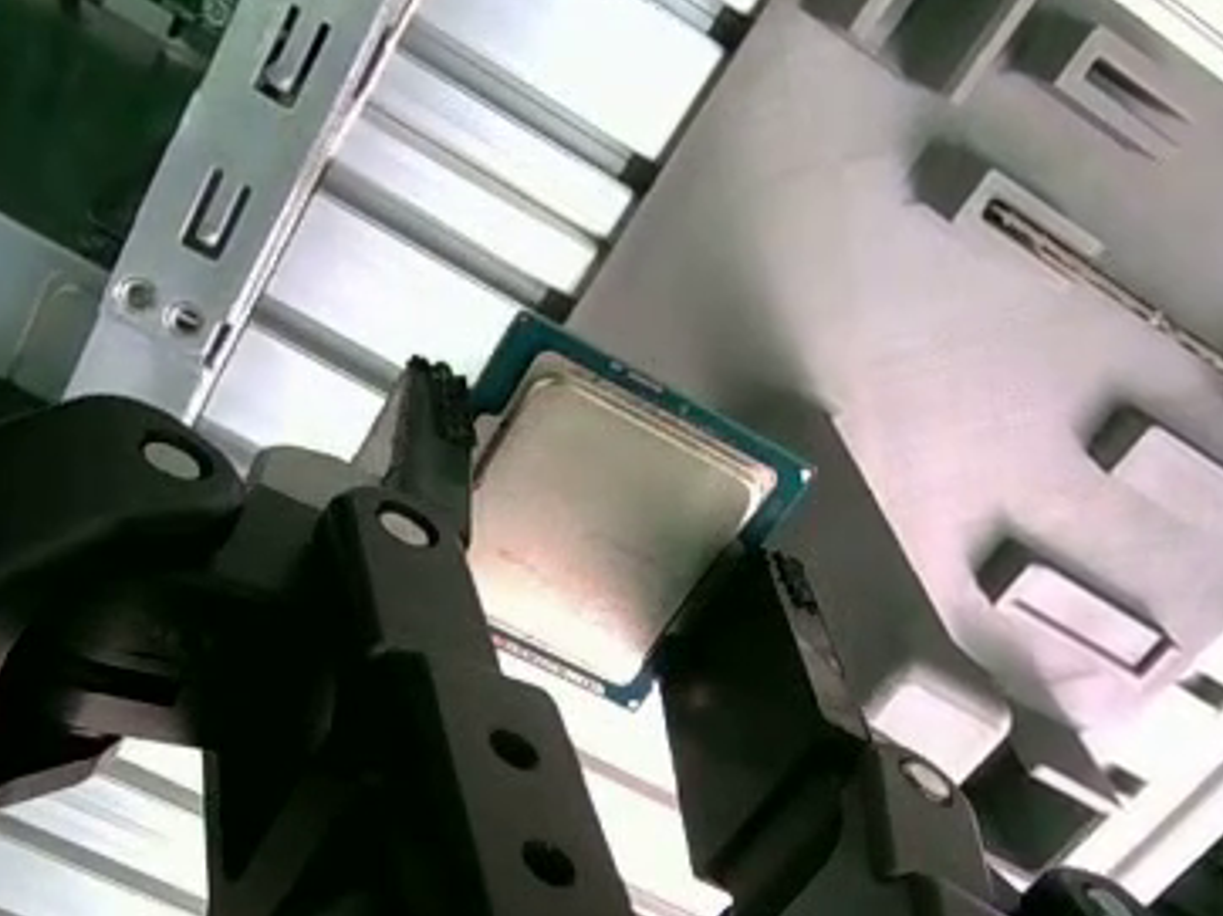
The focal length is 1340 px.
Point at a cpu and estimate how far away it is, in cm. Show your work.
Pixel: (626, 532)
Opposite edges: (524, 652), (667, 390)
Span in pixels = √((667 - 524)² + (652 - 390)²) = 298 px
True span ≈ 3.3 cm
Distance from the camera = focal length · true span / span in pixels = 1340 · 3.3 / 298 = 14.8 cm
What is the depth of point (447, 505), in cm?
12.4
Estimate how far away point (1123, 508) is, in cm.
37.3
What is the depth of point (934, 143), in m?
0.33
